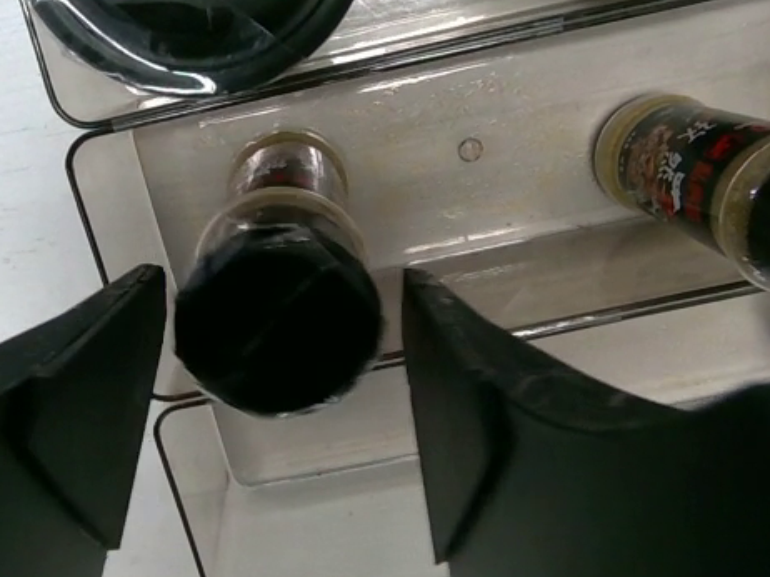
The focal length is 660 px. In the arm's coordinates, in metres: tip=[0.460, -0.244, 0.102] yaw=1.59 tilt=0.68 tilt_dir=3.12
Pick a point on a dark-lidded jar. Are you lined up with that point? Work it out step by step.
Dark-lidded jar: at (755, 189)
Spot straight below the gripper: (280, 281)
Gap right in the picture ≈ 0.107 m
Gap up in the picture ≈ 0.022 m
Picture right, in the arm's axes = (cos(yaw), sin(yaw)) = (cos(1.59), sin(1.59)) = (-0.019, 1.000)
Picture up, in the arm's axes = (-sin(yaw), cos(yaw)) = (-1.000, -0.019)
Move = gap right × picture right + gap up × picture up = 0.107 × (-0.019, 1.000) + 0.022 × (-1.000, -0.019) = (-0.024, 0.107) m
Target = tip + move = (0.460, -0.244) + (-0.024, 0.107) = (0.436, -0.137) m
Length of the move = √((-0.024)² + 0.107²) = 0.110 m
Lined up (within 0.02 m)? 0.110 ≥ 0.02, so no
